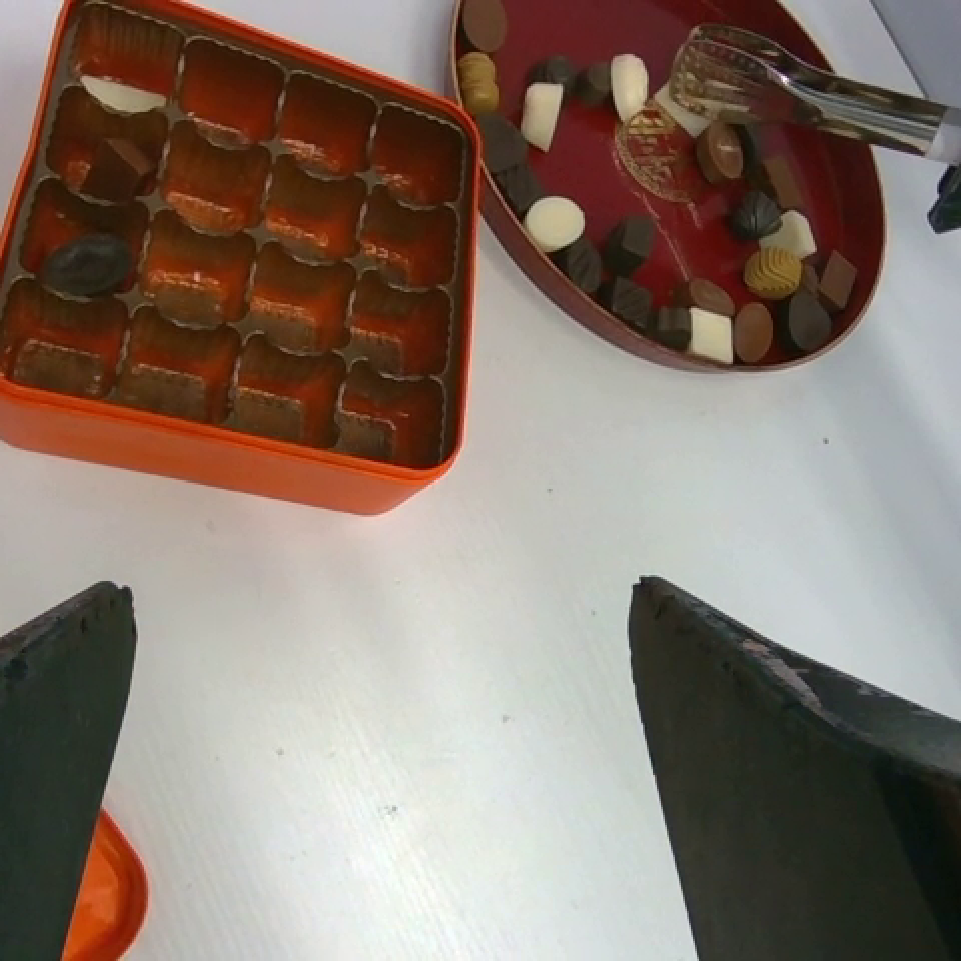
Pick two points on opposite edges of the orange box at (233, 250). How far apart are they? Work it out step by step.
Physical size ≈ 18.2 cm
Edges: (11, 207), (471, 296)
Apparent size = sqrt((471 - 11)^2 + (296 - 207)^2) = 469 px
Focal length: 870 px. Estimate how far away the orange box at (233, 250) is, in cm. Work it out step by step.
Depth = focal length * physical size / apparent size = 870 * 18.2 / 469 = 33.8 cm
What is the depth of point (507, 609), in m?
0.397
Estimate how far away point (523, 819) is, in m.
0.373
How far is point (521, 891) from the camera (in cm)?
36.4
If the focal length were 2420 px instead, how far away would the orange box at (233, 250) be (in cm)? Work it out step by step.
Depth = focal length * physical size / apparent size = 2420 * 18.2 / 469 = 93.9 cm
